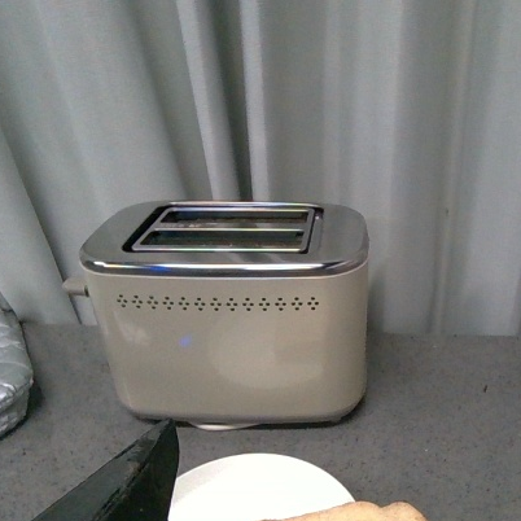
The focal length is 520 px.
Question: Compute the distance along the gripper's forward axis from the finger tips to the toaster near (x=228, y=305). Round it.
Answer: ~0.31 meters

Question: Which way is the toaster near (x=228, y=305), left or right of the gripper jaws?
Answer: left

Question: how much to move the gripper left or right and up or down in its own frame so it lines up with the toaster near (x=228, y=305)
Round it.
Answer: left: 0.10 meters / down: 0.14 meters

